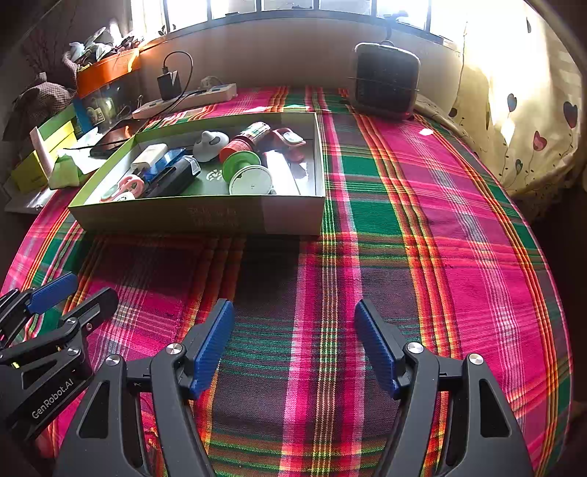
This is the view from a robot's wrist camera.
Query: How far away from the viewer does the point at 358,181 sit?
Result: 0.20 meters
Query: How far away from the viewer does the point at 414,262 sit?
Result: 0.14 meters
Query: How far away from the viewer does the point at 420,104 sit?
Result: 0.36 meters
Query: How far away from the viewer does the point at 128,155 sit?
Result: 0.22 meters
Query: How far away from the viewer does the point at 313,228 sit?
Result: 0.15 meters
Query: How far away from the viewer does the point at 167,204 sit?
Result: 0.13 meters
